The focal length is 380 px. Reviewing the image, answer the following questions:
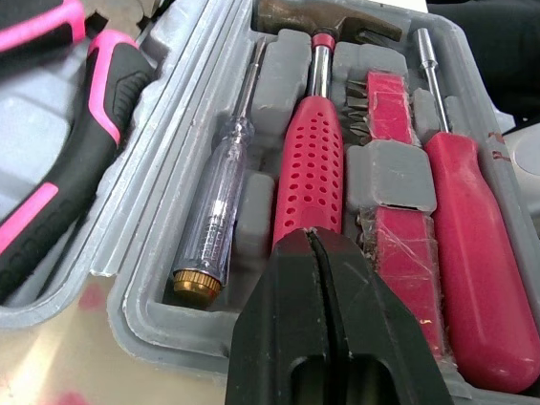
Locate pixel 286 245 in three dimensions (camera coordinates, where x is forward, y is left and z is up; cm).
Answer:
(8.7, -0.4, -1.0)

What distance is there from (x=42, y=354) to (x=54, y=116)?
0.080m

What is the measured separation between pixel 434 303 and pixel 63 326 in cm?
10.0

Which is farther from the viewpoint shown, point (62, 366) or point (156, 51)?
point (156, 51)

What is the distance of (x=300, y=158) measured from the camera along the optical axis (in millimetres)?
127

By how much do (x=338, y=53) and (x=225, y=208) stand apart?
10.0 cm

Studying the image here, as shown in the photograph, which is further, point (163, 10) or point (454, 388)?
point (163, 10)

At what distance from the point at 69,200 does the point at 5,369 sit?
0.046 meters

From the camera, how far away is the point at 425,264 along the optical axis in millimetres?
106

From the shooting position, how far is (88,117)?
12.2 cm

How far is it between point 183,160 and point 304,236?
0.050 metres

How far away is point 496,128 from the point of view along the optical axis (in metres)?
0.146

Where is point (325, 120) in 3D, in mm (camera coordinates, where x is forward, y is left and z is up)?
(139, -21, 30)

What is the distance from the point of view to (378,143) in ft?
0.435

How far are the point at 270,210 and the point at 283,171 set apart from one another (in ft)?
0.050

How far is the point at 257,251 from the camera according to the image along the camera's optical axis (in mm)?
114

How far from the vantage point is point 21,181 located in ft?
0.381

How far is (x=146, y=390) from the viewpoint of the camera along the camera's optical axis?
0.095 meters

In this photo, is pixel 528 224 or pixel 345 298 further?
pixel 528 224

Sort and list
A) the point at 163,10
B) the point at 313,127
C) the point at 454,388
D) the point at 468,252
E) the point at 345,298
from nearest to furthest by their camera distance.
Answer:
1. the point at 345,298
2. the point at 454,388
3. the point at 468,252
4. the point at 313,127
5. the point at 163,10

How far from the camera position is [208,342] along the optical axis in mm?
85

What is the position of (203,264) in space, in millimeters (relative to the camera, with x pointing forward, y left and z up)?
(102, 18, -17)

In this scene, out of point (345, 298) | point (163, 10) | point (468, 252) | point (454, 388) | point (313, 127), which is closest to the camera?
point (345, 298)
